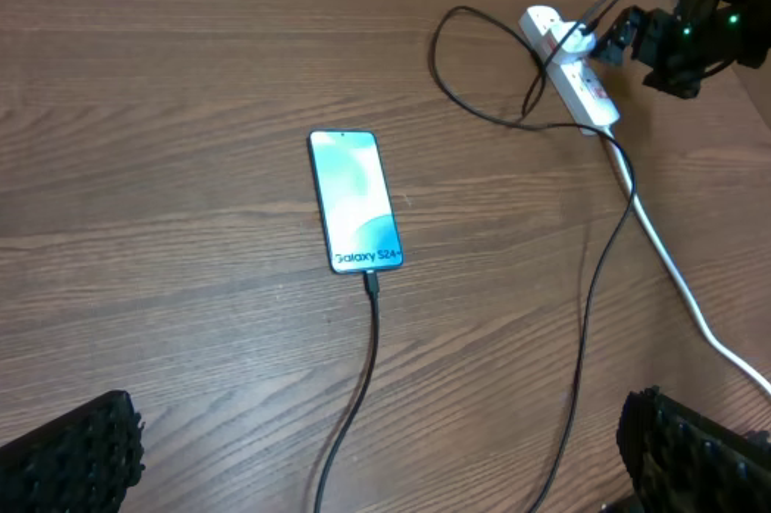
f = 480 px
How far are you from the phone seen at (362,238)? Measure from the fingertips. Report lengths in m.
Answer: 0.384m.
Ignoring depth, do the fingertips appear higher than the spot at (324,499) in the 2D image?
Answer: Yes.
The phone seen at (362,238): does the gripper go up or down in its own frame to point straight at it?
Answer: Down.
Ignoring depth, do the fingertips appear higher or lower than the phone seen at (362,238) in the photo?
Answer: Lower.
